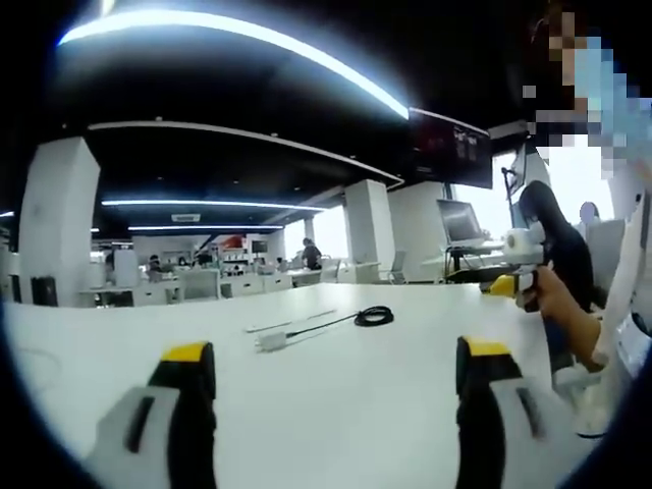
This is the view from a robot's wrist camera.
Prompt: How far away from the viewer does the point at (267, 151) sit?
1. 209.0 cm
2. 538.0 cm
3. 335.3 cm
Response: 3. 335.3 cm

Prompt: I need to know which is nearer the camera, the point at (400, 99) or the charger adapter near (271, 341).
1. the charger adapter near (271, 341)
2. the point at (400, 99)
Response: 1. the charger adapter near (271, 341)

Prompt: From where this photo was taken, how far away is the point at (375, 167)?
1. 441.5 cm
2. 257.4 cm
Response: 1. 441.5 cm

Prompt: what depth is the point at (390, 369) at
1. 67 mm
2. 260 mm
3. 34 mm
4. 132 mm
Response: 2. 260 mm

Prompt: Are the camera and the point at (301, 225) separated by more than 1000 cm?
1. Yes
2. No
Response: 2. No

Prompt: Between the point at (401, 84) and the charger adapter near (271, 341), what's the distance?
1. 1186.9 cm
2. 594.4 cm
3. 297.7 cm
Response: 3. 297.7 cm

